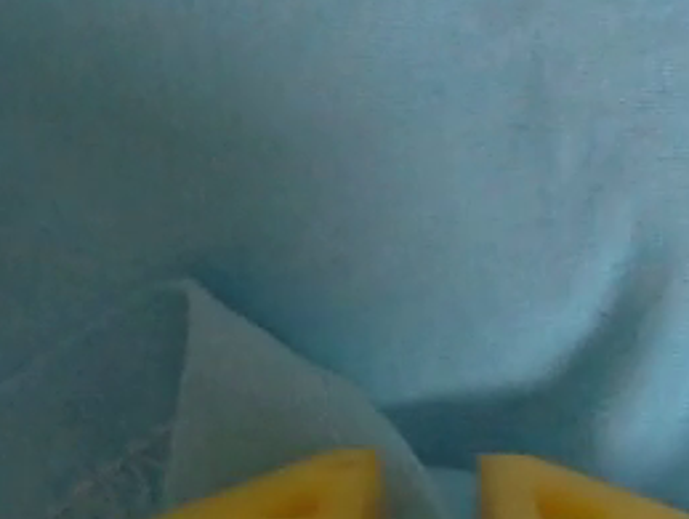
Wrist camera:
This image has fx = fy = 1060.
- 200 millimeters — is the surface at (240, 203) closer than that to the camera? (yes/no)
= yes
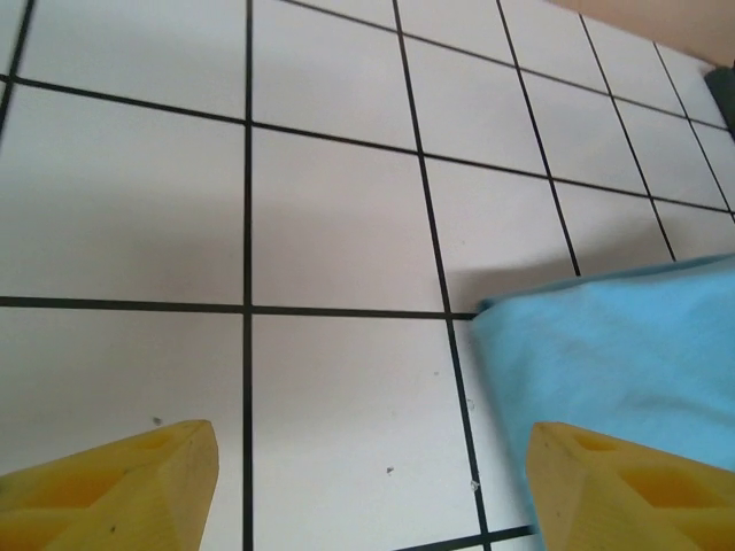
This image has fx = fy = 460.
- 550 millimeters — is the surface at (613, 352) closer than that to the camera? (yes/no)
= yes
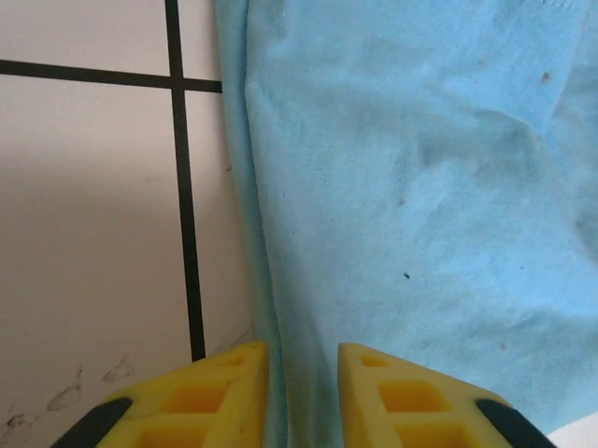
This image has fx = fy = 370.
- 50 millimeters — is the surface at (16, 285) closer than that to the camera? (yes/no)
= no
